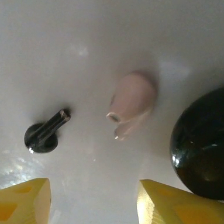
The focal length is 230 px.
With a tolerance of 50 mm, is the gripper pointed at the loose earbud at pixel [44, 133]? Yes
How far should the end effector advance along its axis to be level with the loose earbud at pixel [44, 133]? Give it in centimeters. ~1.9 cm
